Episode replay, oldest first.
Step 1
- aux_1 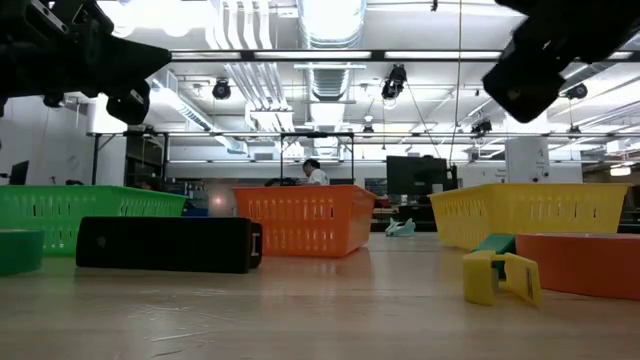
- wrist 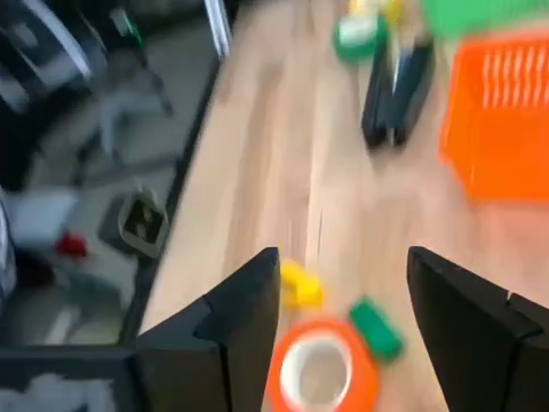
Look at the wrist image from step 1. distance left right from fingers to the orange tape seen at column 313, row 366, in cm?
Left by 1.3 cm.
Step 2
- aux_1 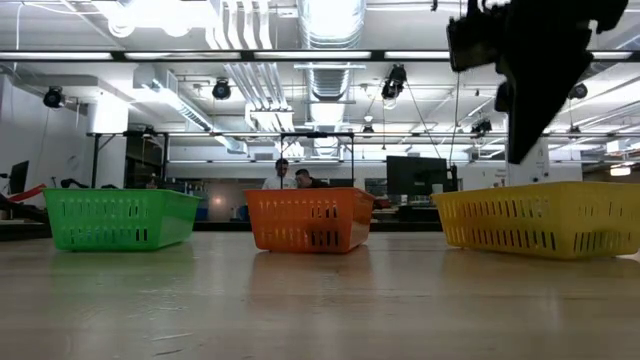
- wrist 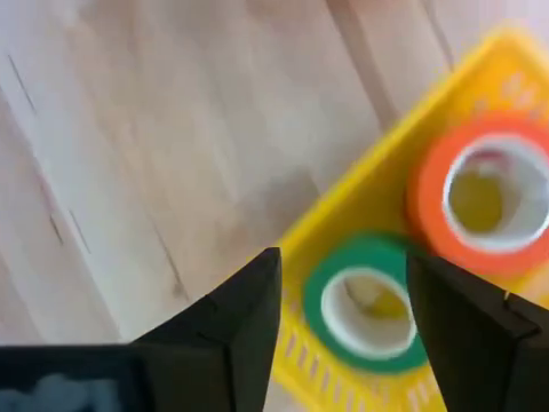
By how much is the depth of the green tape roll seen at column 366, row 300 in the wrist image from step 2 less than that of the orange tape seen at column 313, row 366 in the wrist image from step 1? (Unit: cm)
5.1 cm.
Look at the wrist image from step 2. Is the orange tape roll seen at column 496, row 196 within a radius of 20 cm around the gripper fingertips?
Yes.
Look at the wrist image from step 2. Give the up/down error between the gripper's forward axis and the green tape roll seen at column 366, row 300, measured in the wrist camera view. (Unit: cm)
Down by 5.2 cm.
